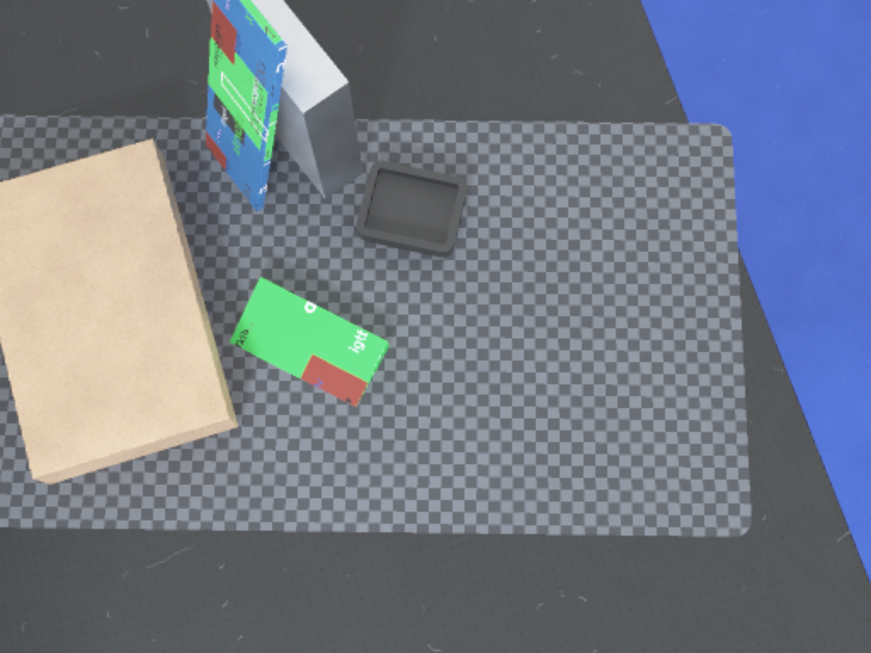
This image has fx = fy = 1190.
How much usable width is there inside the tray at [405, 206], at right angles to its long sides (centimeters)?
5.5

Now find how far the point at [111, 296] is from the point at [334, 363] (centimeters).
18.7

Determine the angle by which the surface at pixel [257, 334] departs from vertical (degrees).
73

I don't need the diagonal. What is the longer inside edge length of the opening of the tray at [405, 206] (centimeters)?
7.0

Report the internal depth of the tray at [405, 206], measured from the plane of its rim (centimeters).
0.9

